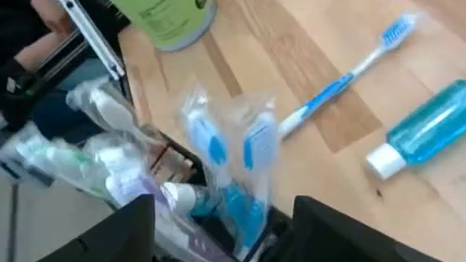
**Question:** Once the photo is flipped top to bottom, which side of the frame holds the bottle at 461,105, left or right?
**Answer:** Right.

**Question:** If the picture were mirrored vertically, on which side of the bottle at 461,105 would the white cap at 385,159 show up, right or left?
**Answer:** Left.

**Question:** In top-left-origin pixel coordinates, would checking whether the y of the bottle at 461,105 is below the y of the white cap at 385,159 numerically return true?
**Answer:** Yes.

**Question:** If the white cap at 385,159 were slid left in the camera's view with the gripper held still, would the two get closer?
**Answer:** Yes.

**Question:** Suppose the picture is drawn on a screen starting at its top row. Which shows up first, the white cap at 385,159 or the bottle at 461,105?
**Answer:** The bottle.

